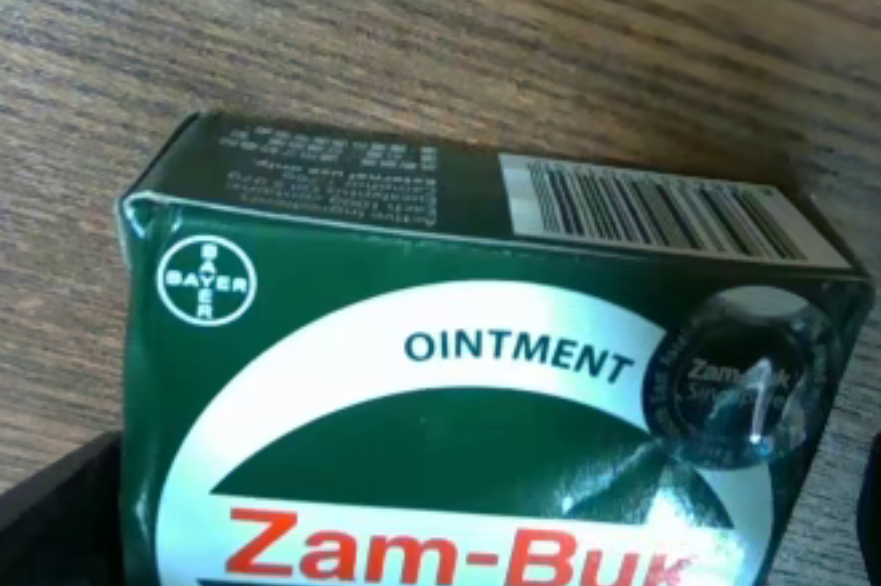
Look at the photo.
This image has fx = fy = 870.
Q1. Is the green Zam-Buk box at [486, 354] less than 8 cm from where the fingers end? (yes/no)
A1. Yes

